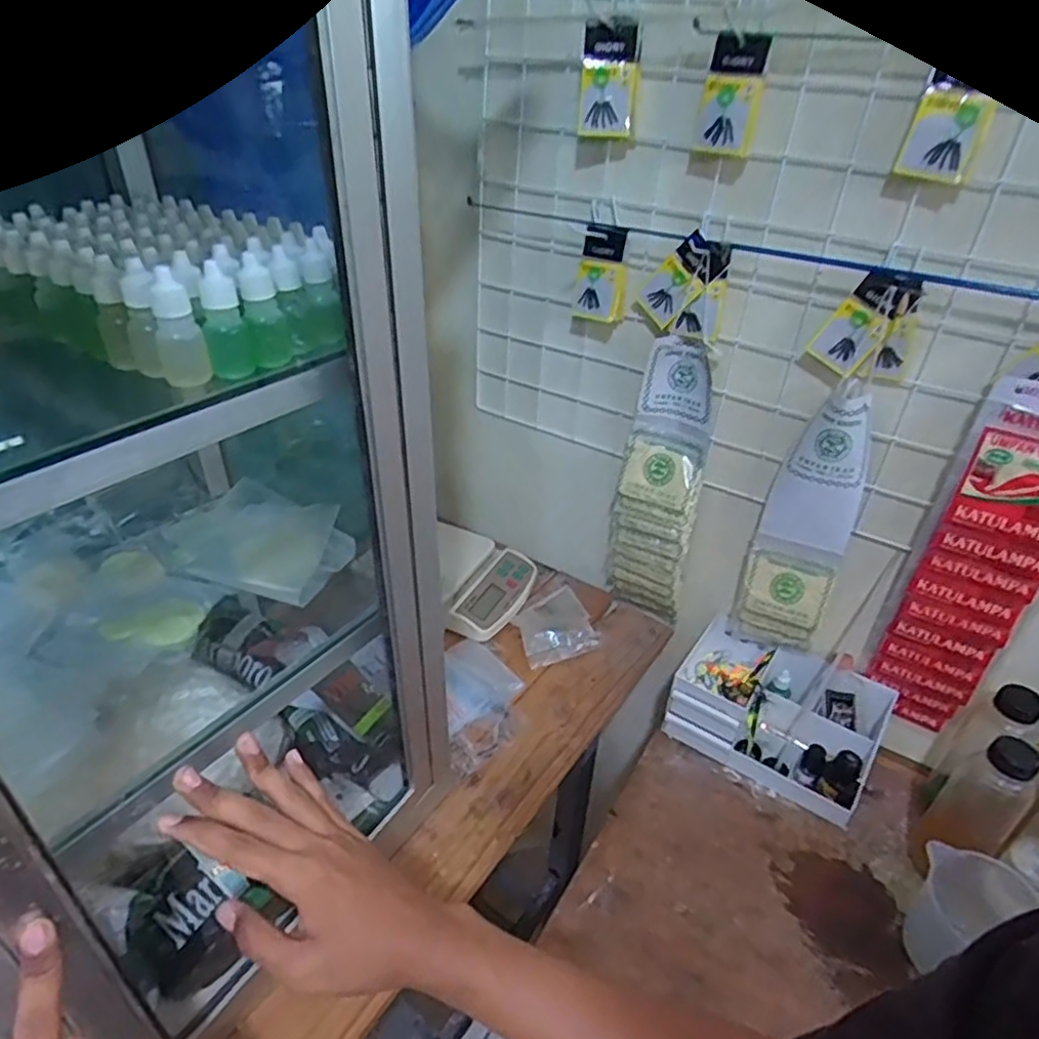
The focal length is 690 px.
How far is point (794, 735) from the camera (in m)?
0.793
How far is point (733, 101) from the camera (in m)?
0.613
